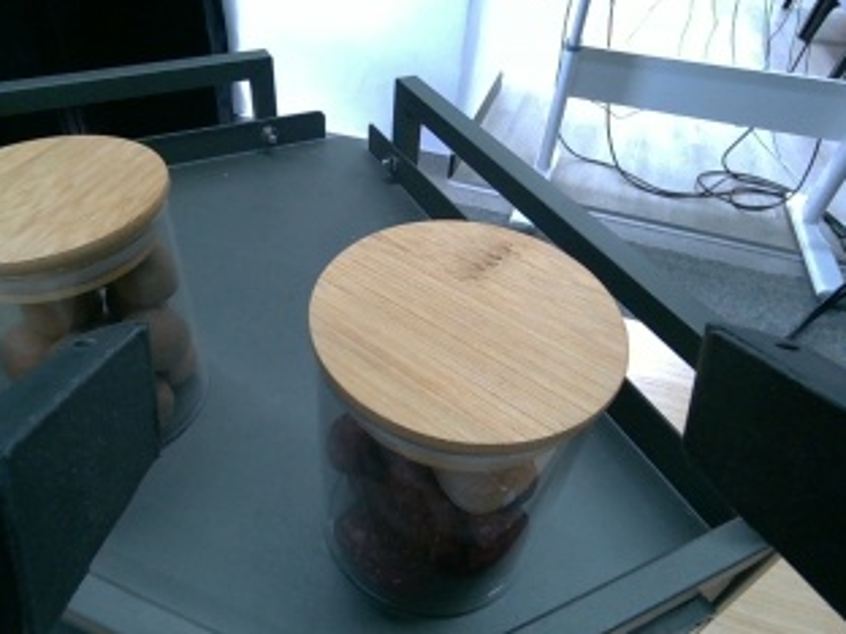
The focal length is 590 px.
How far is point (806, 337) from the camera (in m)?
1.36
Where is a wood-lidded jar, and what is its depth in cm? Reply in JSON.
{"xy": [467, 323], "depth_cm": 11.7}
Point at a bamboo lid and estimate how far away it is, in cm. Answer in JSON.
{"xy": [36, 209], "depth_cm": 14.2}
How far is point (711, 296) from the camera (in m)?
1.47
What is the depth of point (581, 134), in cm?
212.5
